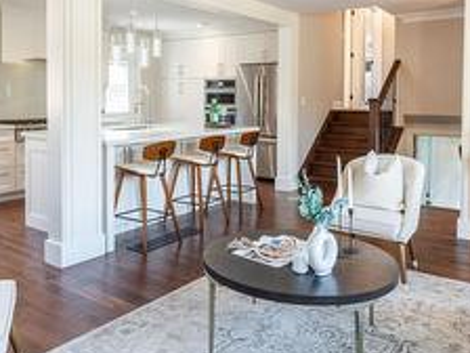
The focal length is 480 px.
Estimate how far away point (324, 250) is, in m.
2.26
